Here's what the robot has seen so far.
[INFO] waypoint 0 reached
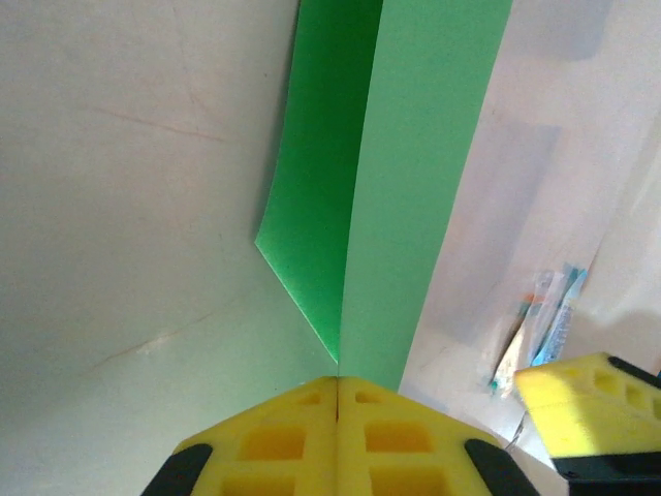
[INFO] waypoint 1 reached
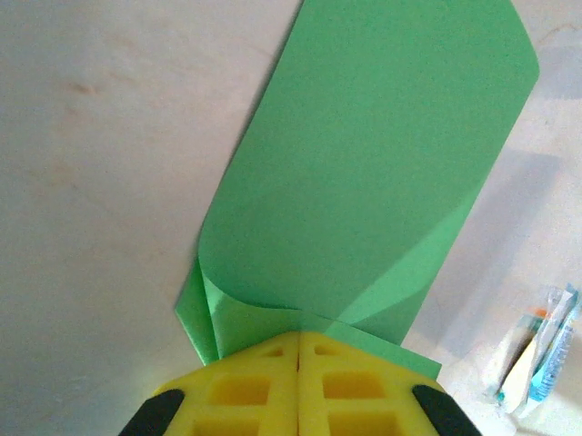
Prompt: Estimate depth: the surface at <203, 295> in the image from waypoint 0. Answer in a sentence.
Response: From where the picture was taken, the surface at <203, 295> in the image from waypoint 0 is about 9.5 cm away.

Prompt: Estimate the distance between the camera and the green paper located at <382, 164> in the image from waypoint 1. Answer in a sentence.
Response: The green paper located at <382, 164> in the image from waypoint 1 is at a depth of 9.0 cm.

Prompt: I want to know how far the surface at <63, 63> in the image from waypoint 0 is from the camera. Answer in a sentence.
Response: Seen from the camera, the surface at <63, 63> in the image from waypoint 0 lies at a depth of 6.1 cm.

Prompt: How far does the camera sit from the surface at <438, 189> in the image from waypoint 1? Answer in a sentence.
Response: Measured from the camera, the surface at <438, 189> in the image from waypoint 1 is 11.2 cm away.

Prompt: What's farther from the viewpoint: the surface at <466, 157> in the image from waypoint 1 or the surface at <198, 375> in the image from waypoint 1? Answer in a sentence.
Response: Out of the surface at <466, 157> in the image from waypoint 1 and the surface at <198, 375> in the image from waypoint 1, the one further from the camera is the surface at <466, 157> in the image from waypoint 1.

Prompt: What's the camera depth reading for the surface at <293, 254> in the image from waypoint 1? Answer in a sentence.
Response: As far as I can tell, the surface at <293, 254> in the image from waypoint 1 is 8.3 cm from the camera.

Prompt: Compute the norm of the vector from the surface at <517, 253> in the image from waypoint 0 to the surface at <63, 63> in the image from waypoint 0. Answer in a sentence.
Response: Measured in 3D, the distance from the surface at <517, 253> in the image from waypoint 0 to the surface at <63, 63> in the image from waypoint 0 is 27.8 cm.

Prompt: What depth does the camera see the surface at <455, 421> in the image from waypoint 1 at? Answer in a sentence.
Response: From the lens, the surface at <455, 421> in the image from waypoint 1 is about 5.3 cm away.

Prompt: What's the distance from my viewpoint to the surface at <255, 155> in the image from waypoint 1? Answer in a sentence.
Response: The scene depth at the surface at <255, 155> in the image from waypoint 1 is 6.6 cm.

